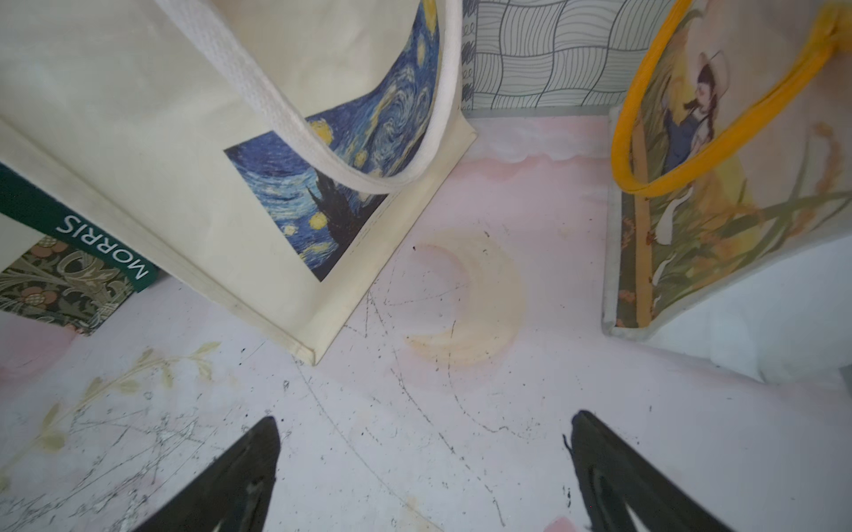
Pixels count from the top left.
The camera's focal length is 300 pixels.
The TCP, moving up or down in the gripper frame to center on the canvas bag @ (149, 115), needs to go 3 inches up.
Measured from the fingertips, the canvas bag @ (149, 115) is 7 inches away.
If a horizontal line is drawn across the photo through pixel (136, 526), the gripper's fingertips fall above it.
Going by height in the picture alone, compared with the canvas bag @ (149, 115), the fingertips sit lower.
